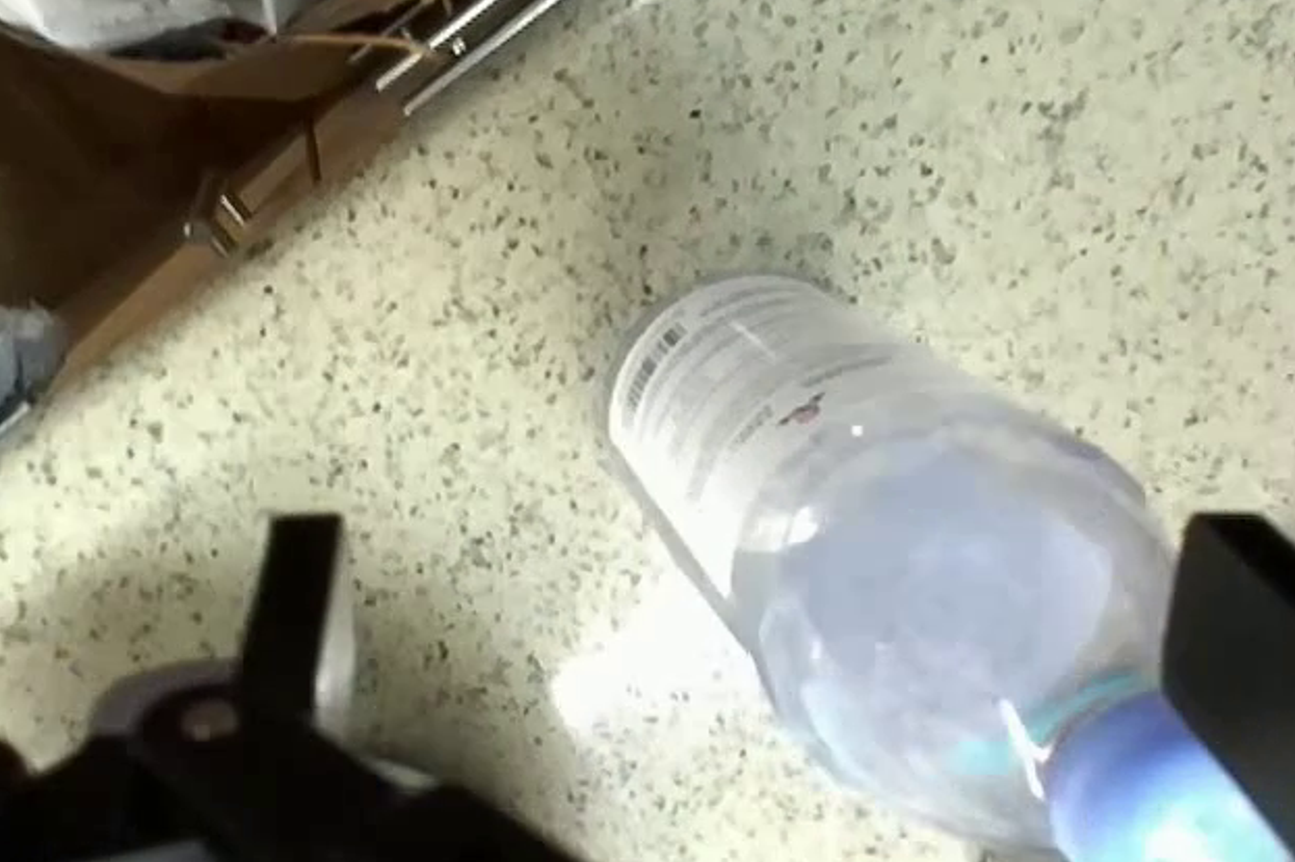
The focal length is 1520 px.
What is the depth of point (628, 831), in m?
0.50
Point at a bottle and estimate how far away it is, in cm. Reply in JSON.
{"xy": [915, 543], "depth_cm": 27.6}
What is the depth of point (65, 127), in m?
1.22
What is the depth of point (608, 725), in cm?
48.4
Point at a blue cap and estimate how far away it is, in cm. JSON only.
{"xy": [1154, 823], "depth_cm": 22.8}
